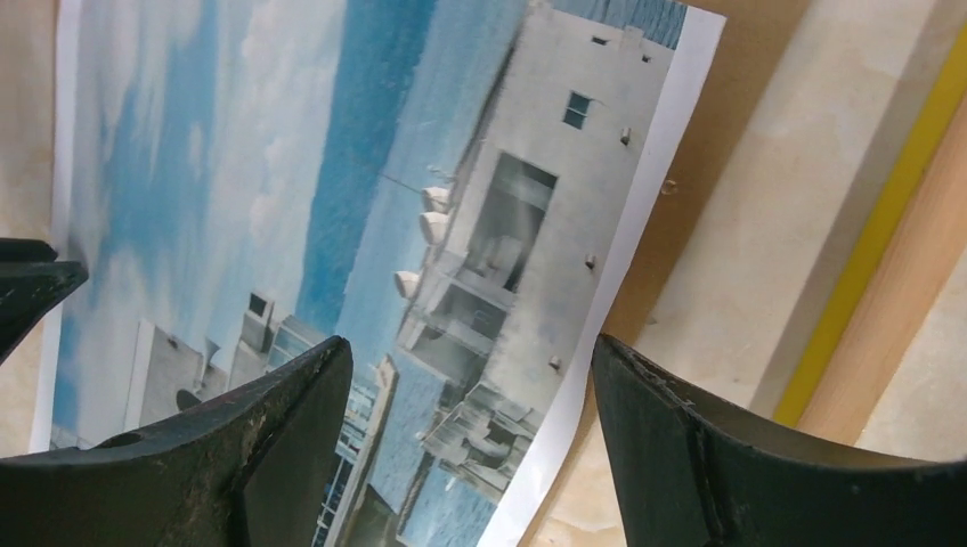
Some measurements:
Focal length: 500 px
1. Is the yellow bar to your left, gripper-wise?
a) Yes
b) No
b
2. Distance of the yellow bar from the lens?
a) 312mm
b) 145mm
b
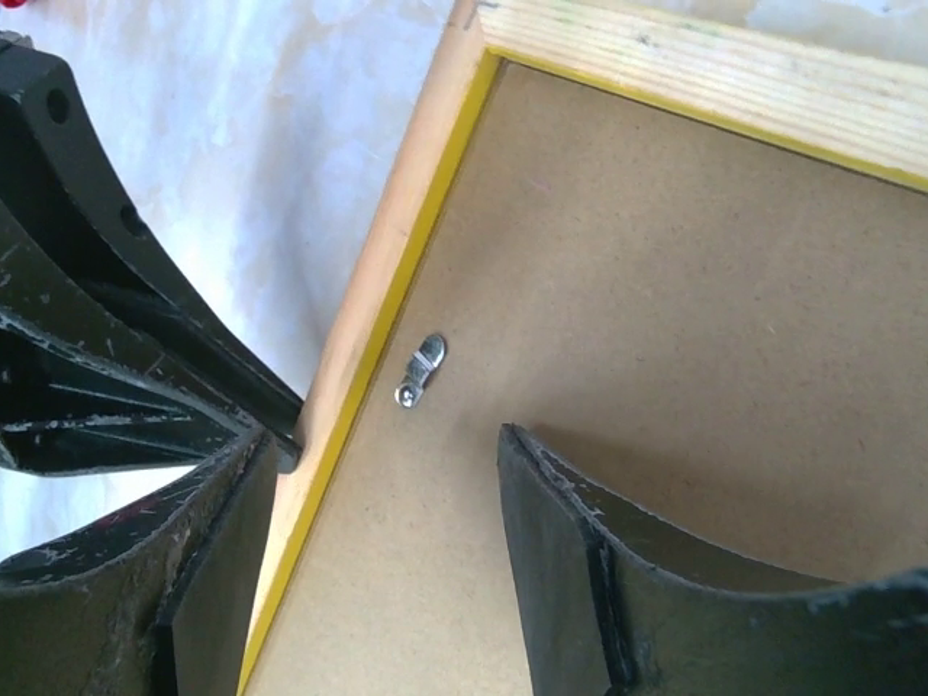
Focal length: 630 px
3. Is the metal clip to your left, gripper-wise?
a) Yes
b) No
b
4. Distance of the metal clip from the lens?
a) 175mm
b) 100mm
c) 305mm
a
